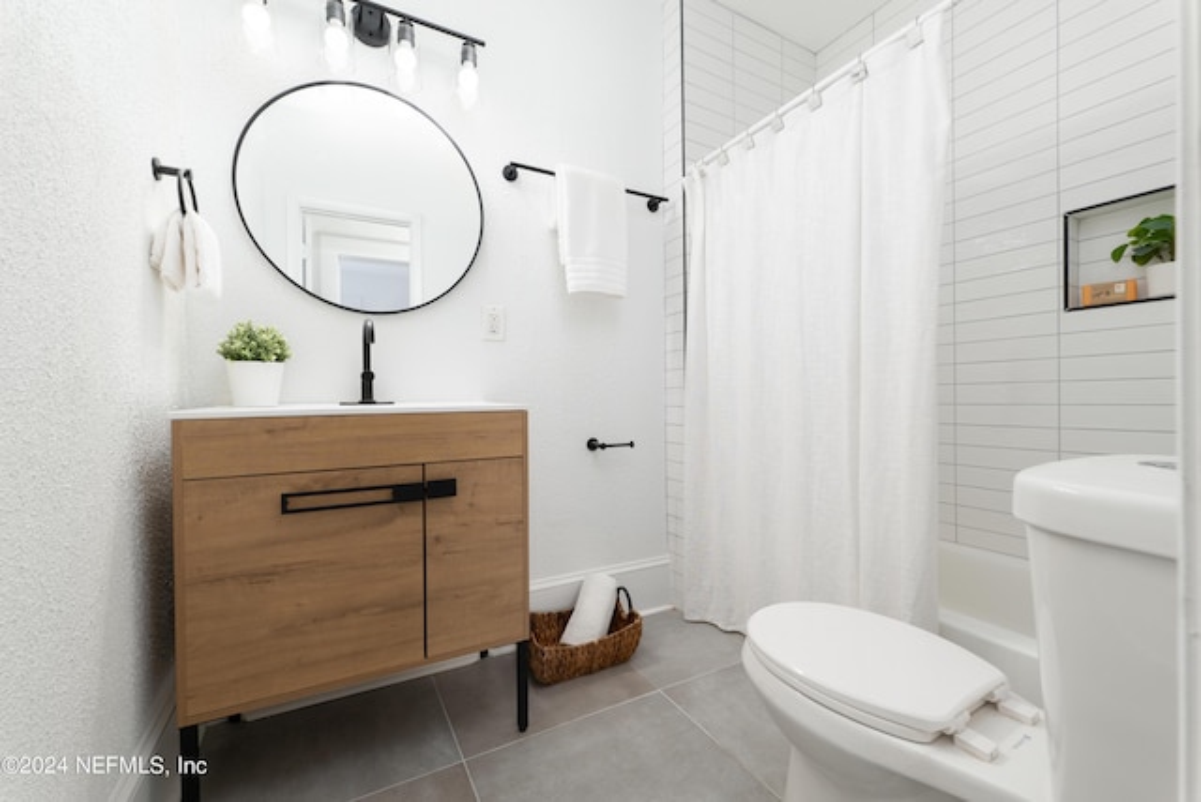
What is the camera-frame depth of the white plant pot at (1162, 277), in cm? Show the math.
Edges: (1160, 262), (1160, 297)
Actual span parallel to the image plane ~ 10.5 cm
Apparent span = 297 - 262 = 35 px
Focal length ~ 490 px
Distance = focal length * actual span / apparent span = 490 * 10.5 / 35 = 147.0 cm
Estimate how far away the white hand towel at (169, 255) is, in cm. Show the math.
Edges: (173, 212), (176, 290)
Actual span parallel to the image plane ~ 17.2 cm
Apparent span = sqrt((176 - 173)**2 + (290 - 212)**2) = 78 px
Distance = focal length * actual span / apparent span = 490 * 17.2 / 78 = 108.1 cm
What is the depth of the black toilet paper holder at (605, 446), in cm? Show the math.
Edges: (585, 444), (635, 444)
Actual span parallel to the image plane ~ 19.1 cm
Apparent span = 635 - 585 = 50 px
Distance = focal length * actual span / apparent span = 490 * 19.1 / 50 = 187.2 cm
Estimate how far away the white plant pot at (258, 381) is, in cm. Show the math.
Edges: (226, 376), (283, 376)
Actual span parallel to the image plane ~ 14.1 cm
Apparent span = 283 - 226 = 57 px
Distance = focal length * actual span / apparent span = 490 * 14.1 / 57 = 121.2 cm
